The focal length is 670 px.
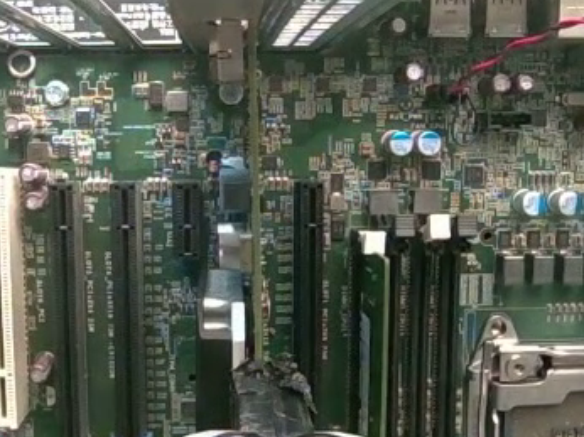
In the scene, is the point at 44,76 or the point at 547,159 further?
the point at 547,159

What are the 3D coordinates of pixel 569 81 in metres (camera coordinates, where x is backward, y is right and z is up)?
(-0.232, 0.094, 0.047)

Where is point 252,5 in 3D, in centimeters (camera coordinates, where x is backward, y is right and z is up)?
(-13.1, -0.8, 4.3)

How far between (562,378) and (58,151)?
7.49 inches

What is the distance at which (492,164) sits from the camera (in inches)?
9.18

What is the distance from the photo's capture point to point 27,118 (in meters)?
0.214

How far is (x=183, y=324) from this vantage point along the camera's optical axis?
0.753 feet

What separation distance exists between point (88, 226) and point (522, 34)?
0.154m

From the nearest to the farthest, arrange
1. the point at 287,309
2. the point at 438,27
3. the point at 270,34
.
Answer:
1. the point at 270,34
2. the point at 438,27
3. the point at 287,309

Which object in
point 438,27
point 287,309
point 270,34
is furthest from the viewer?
point 287,309

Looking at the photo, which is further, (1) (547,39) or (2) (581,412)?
(2) (581,412)

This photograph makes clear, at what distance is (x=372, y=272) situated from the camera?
21.2 centimetres

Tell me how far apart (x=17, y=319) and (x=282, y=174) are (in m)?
0.101

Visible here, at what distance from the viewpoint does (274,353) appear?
0.761ft

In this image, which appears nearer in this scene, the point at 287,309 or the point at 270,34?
the point at 270,34

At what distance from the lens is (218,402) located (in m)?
0.164

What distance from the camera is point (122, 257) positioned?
21.9 centimetres

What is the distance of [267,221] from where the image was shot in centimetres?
22.6

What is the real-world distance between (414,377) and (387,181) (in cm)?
6.9

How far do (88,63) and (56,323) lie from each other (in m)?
0.089

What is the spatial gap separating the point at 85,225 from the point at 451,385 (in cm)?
13.8

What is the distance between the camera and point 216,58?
0.160 metres

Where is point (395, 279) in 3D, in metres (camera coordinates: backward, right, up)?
(-0.228, 0.034, -0.020)
